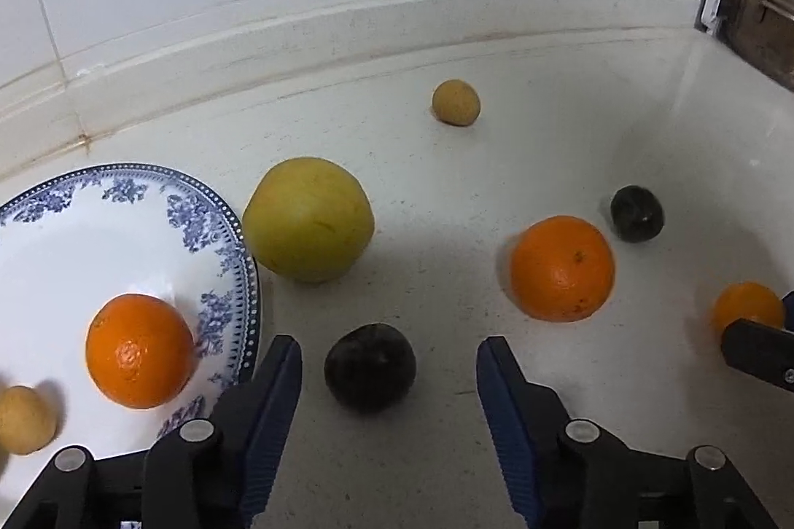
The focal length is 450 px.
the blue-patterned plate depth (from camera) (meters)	0.19
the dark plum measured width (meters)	0.03
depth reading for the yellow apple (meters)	0.15
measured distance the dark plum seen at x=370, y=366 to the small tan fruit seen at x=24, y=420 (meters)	0.13
